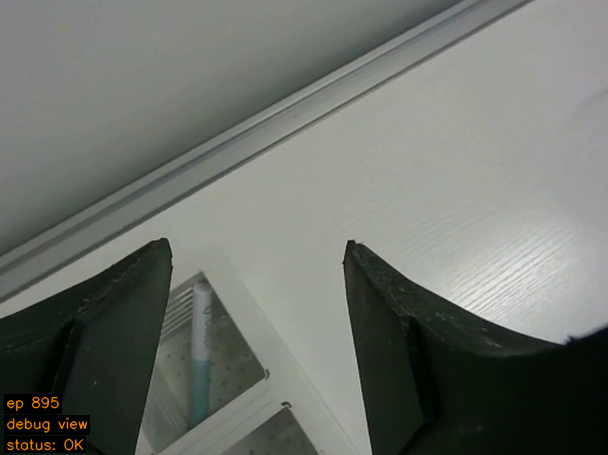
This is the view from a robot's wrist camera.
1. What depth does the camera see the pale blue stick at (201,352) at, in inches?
I'd say 12.1 inches.
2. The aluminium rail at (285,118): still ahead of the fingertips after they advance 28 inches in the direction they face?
no
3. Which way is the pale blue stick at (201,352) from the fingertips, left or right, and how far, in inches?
1.7 inches left.
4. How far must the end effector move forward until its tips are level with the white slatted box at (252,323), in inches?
1.4 inches.
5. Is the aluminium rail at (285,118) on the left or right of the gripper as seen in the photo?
Easy: right.
